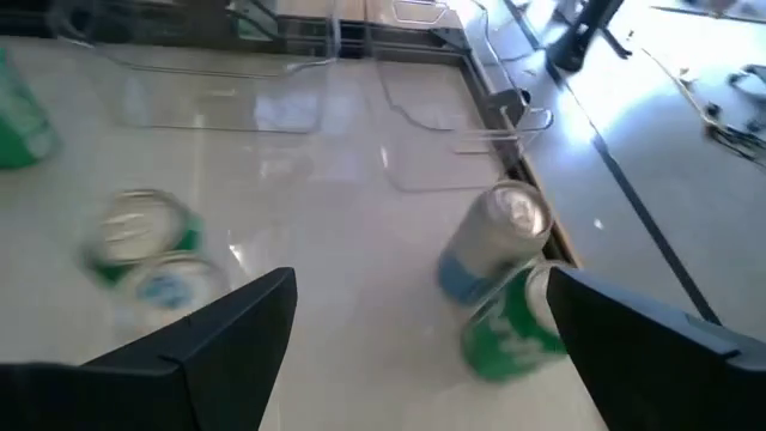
The distance from the camera to the grey can near (503, 240) is 291 mm.
In this image, the green can near (515, 329) sits on the gripper's right.
The green can near (515, 329) lies ahead of the gripper tips, along the gripper axis, by 129 mm.
The gripper's vertical error to the green can near (515, 329), expressed in its own frame, is 112 mm down.
The side offset from the fingertips to the grey can near (503, 240) works out to 75 mm to the right.
